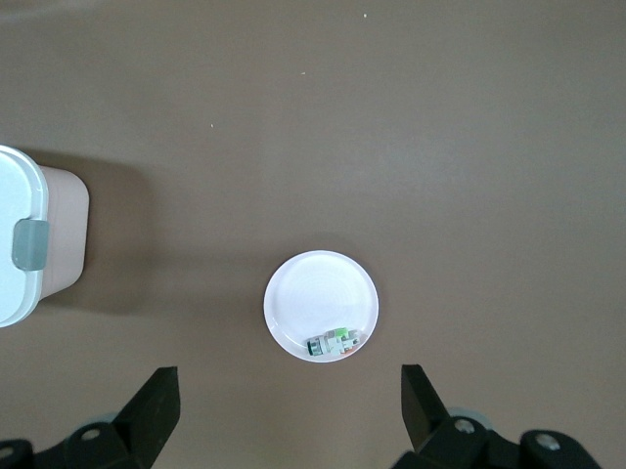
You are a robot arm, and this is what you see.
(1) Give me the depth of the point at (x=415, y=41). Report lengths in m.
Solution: 0.585
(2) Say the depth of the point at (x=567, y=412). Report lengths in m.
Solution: 0.628
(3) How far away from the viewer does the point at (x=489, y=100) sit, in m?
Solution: 0.589
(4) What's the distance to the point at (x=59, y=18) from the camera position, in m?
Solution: 0.603
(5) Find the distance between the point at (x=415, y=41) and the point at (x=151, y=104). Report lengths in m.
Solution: 0.432
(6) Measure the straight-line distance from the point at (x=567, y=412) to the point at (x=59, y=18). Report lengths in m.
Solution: 1.056
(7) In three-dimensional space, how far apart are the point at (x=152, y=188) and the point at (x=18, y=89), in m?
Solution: 0.272
